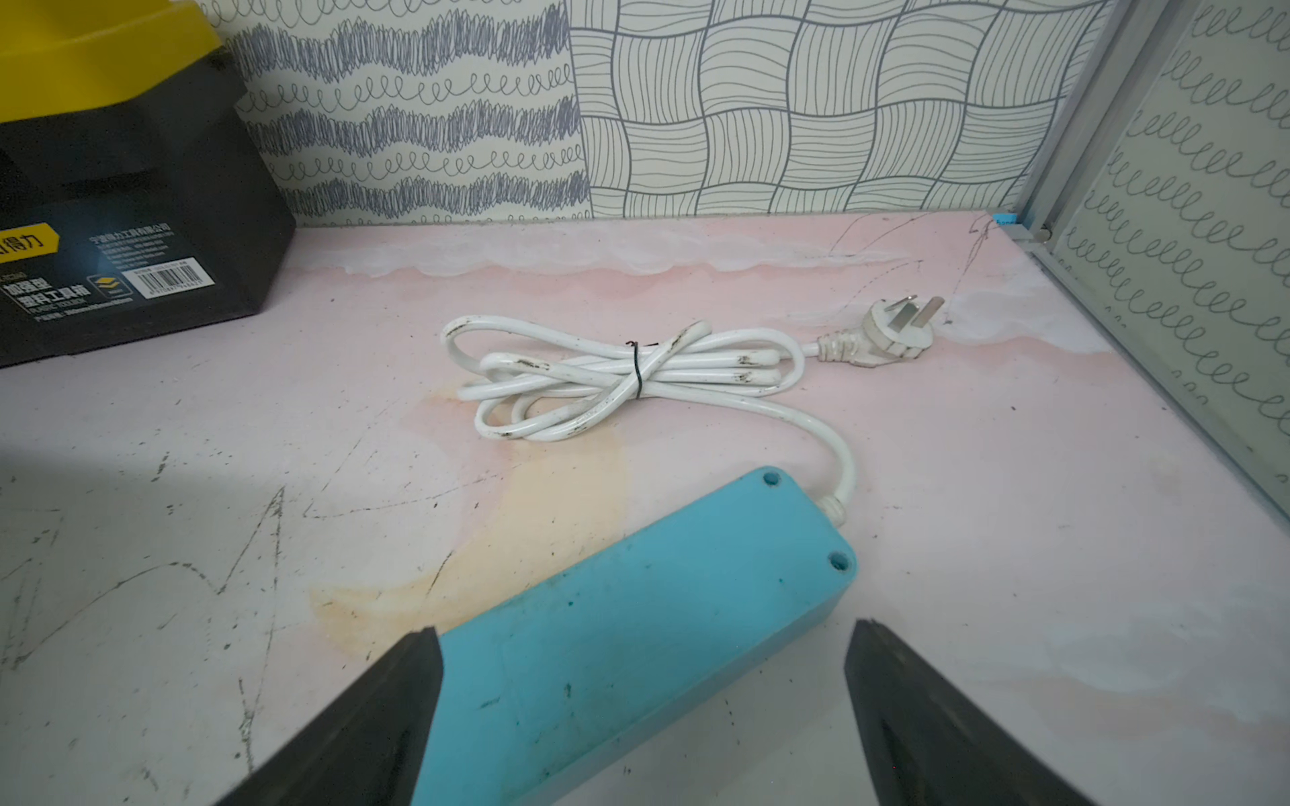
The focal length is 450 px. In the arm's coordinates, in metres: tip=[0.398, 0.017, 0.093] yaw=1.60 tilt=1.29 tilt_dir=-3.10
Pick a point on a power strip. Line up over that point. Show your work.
Power strip: at (697, 558)
Where the gripper would land: (649, 719)
Error right in the picture ~ 0.017 m
Error up in the picture ~ 0.044 m
Picture right, in the arm's axes = (cos(yaw), sin(yaw)) = (cos(1.60), sin(1.60)) = (-0.029, 1.000)
Picture up, in the arm's axes = (-sin(yaw), cos(yaw)) = (-1.000, -0.029)
Move = error right * picture right + error up * picture up = 0.017 * (-0.029, 1.000) + 0.044 * (-1.000, -0.029) = (-0.044, 0.016) m
Target = tip + move = (0.398, 0.017) + (-0.044, 0.016) = (0.354, 0.033) m
Length of the move = sqrt((-0.044)**2 + 0.016**2) = 0.047 m
Lined up already (within 0.02 m)? 0.047 >= 0.02, so no
